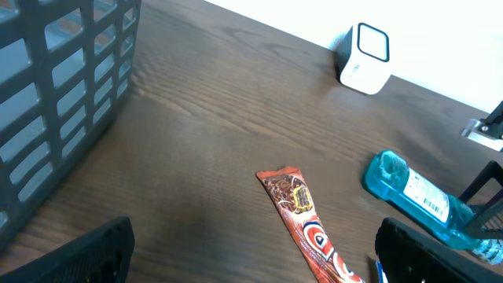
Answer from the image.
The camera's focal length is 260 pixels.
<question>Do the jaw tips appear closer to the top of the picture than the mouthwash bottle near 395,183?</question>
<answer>No.</answer>
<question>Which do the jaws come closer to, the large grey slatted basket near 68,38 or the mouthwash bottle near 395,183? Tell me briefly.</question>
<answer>The large grey slatted basket is closer.</answer>
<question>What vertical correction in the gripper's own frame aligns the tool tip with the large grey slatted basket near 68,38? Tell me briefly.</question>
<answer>Go 6.3 cm up.</answer>
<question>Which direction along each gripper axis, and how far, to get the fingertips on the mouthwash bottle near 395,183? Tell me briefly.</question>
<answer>You'd move 16.8 cm right, 10.3 cm down and 17.7 cm forward.</answer>
